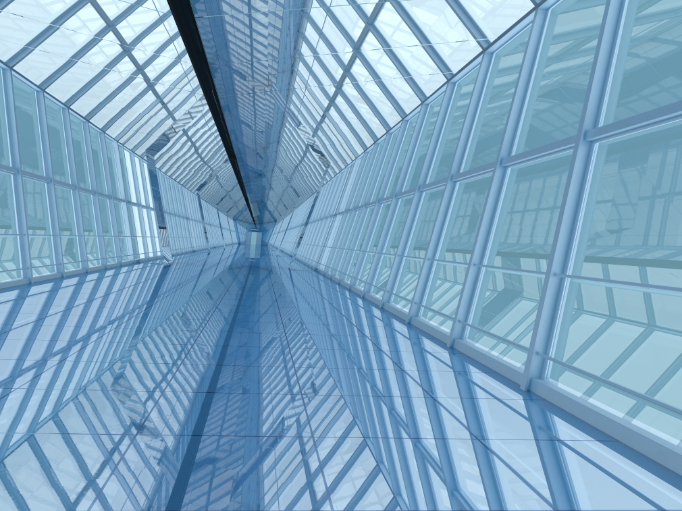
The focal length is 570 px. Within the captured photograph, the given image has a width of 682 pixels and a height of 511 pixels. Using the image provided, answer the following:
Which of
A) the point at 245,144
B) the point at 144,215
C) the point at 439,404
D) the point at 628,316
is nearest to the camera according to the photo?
the point at 439,404

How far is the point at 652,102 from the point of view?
133 ft

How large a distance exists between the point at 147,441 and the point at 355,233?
45.4 ft

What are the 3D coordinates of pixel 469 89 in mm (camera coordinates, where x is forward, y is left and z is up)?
(32288, -7566, 9400)

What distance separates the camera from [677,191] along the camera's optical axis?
40404 millimetres

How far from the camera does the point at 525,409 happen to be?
474cm

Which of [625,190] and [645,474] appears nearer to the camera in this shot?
[645,474]

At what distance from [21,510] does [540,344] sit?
401 centimetres

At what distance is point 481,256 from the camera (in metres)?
7.37

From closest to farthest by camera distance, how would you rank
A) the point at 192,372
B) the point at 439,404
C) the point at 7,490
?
the point at 7,490 < the point at 439,404 < the point at 192,372

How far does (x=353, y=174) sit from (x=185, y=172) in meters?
10.0

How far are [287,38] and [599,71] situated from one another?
3.99 metres

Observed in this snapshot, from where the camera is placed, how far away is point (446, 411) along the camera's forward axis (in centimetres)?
457

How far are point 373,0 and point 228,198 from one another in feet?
123

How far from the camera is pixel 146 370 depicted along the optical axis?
530 centimetres

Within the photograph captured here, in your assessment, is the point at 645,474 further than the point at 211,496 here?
Yes

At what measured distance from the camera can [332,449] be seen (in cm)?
365

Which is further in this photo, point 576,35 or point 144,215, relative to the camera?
point 576,35

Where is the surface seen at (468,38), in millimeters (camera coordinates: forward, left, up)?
(8523, -2033, 3335)

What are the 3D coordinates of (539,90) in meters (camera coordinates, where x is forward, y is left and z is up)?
(35.82, -12.93, 10.38)

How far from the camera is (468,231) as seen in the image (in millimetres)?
27482

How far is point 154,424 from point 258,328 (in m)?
4.06

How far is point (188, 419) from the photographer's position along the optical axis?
4.04 m
